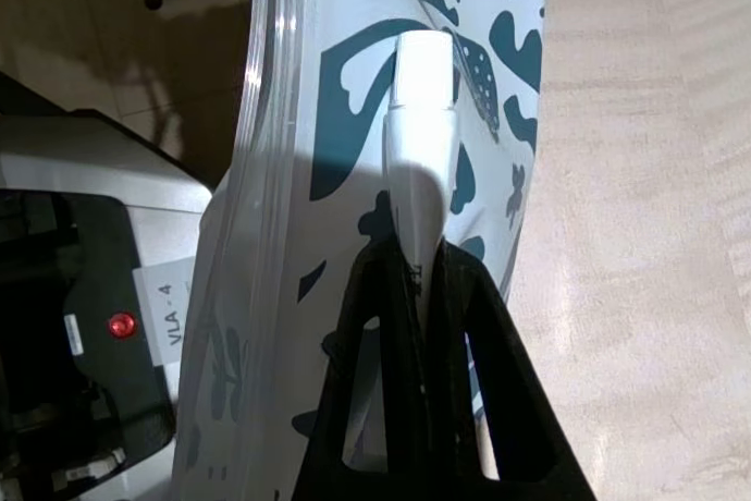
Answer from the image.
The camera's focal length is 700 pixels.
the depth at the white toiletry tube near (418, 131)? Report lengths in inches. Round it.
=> 4
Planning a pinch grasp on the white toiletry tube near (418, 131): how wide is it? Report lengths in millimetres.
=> 11
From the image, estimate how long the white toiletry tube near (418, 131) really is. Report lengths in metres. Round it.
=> 0.04
